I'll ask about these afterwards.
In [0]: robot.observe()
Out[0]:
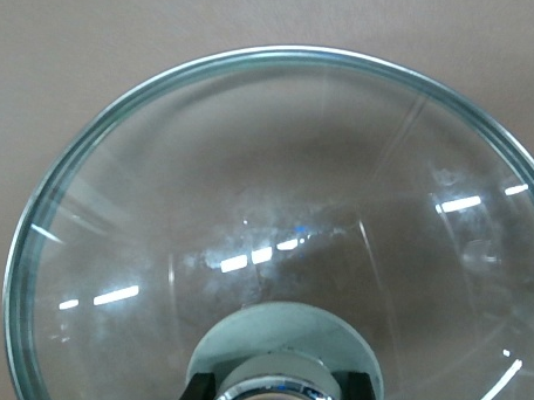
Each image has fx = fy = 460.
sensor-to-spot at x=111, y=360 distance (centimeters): 25
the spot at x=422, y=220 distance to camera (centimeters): 22
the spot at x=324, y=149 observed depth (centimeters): 22
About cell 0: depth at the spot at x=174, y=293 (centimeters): 24
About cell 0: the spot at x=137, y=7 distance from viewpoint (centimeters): 21
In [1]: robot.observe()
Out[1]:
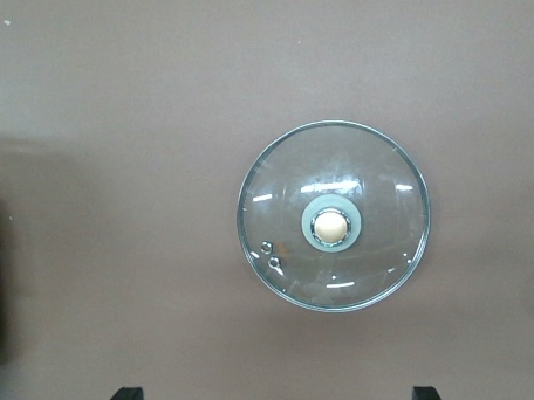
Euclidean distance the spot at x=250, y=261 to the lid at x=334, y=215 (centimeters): 13
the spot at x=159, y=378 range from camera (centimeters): 62
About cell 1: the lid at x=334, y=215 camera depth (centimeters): 53
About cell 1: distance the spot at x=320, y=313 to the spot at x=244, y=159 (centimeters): 22
